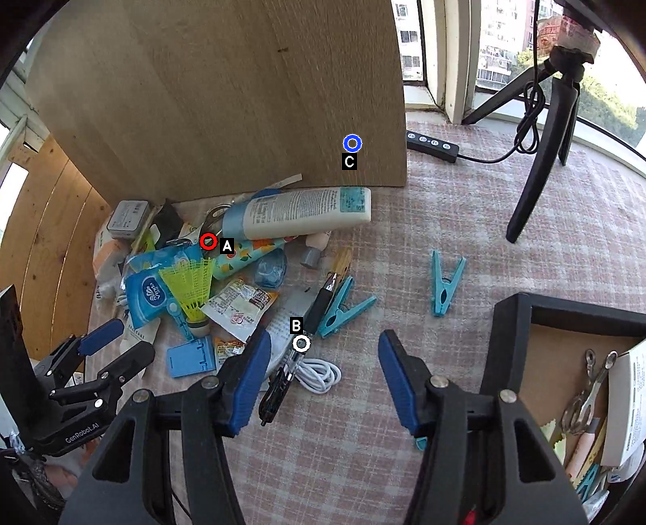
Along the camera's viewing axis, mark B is 8 in out.
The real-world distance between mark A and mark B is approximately 6 in.
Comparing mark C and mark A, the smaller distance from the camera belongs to mark C.
